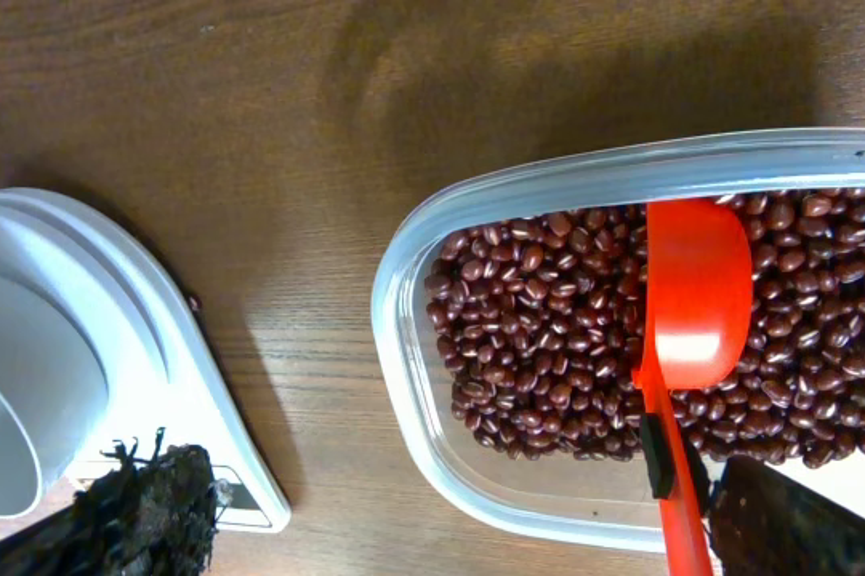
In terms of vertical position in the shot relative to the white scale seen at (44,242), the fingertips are further down.
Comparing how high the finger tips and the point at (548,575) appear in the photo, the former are higher.
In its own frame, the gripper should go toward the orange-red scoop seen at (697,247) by 2.3 inches right and 1.0 inches up.
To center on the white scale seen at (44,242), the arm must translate left.
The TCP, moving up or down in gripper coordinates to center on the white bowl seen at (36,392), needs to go 2.2 inches down.
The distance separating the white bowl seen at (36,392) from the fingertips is 8.5 inches.
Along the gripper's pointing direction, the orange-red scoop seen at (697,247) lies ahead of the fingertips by 2.1 inches.
